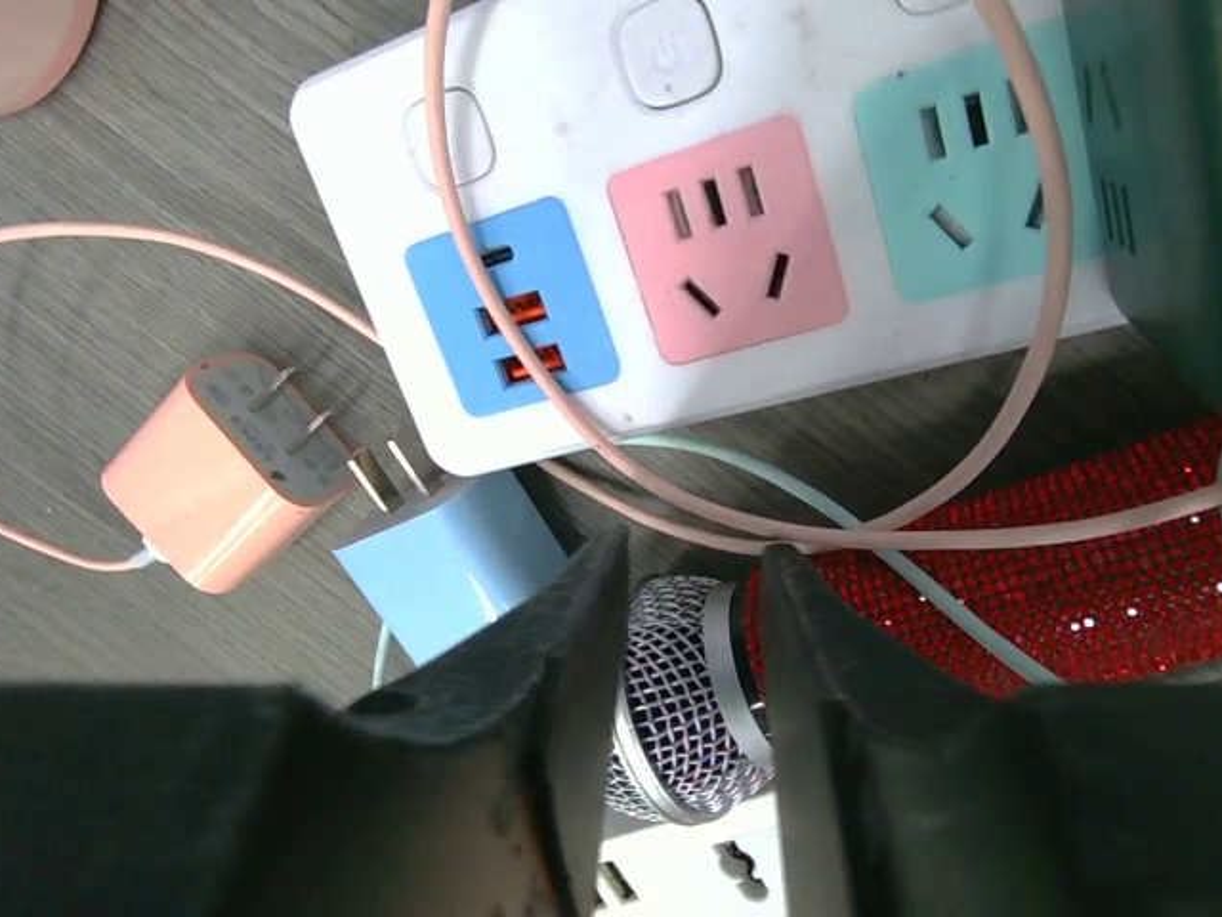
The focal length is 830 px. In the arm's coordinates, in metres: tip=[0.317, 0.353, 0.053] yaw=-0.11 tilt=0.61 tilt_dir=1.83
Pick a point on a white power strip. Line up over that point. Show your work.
White power strip: pixel (747, 163)
Spot straight below the gripper: (737, 485)
Error right in the image: about 0.009 m
Error up in the image: about 0.067 m
Image right, in the arm's axes = (cos(yaw), sin(yaw)) = (cos(-0.11), sin(-0.11)) = (0.994, -0.110)
Image up, in the arm's axes = (-sin(yaw), cos(yaw)) = (0.110, 0.994)
Move = error right * image right + error up * image up = 0.009 * (0.994, -0.110) + 0.067 * (0.110, 0.994) = (0.016, 0.066) m
Goal = tip + move = (0.317, 0.353) + (0.016, 0.066) = (0.333, 0.419) m
Distance to move = sqrt(0.016^2 + 0.066^2) = 0.068 m
Lined up before moving (within 0.02 m)? 0.068 >= 0.02, so no
